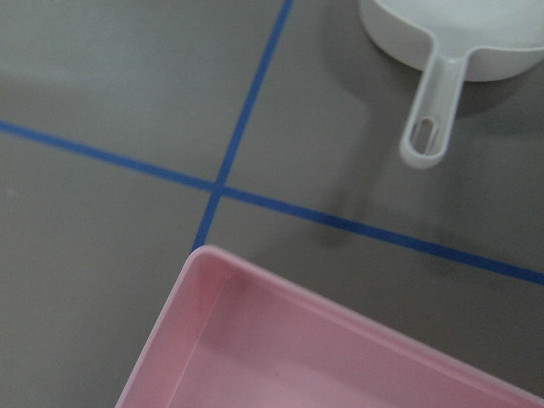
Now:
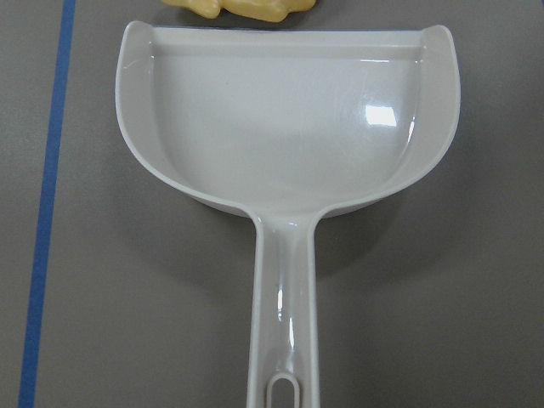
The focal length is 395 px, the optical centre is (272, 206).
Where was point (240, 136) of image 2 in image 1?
[413, 16]
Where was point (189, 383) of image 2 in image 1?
[338, 151]
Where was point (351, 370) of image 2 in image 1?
[446, 175]
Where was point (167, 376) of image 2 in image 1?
[325, 144]
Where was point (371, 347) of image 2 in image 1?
[463, 166]
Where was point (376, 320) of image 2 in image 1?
[473, 152]
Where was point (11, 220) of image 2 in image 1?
[250, 29]
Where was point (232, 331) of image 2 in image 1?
[374, 130]
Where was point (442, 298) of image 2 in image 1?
[523, 152]
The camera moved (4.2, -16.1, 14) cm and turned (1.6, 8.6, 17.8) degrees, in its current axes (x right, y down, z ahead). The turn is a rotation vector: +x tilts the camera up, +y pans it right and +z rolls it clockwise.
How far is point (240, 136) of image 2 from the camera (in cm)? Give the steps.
In image 1: (413, 16)
Lens distortion: small
Without the rotation = (413, 16) rotated by (-1.6, -8.6, -17.8) degrees = (289, 11)
Parallax in y = 11 - 136 = -125 px
Pixels from centre = 11 - 206 = -195 px
Depth = (focal length * move down - pixels from centre * move ahead) / parallax = (395 * (-16.1) - (-195) * 14) / (-125) = (-6359.5 - (-2730)) / (-125) = -3629.5 / (-125) = 29.0 cm
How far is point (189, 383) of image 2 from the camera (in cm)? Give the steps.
In image 1: (338, 151)
Lens distortion: small
Without the rotation = (338, 151) rotated by (-1.6, -8.6, -17.8) degrees = (261, 154)
Parallax in y = 154 - 383 = -229 px
Pixels from centre = 154 - 206 = -52 px
Depth = (focal length * move down - pixels from centre * move ahead) / parallax = (395 * (-16.1) - (-52) * 14) / (-229) = (-6359.5 - (-728)) / (-229) = -5631.5 / (-229) = 24.6 cm
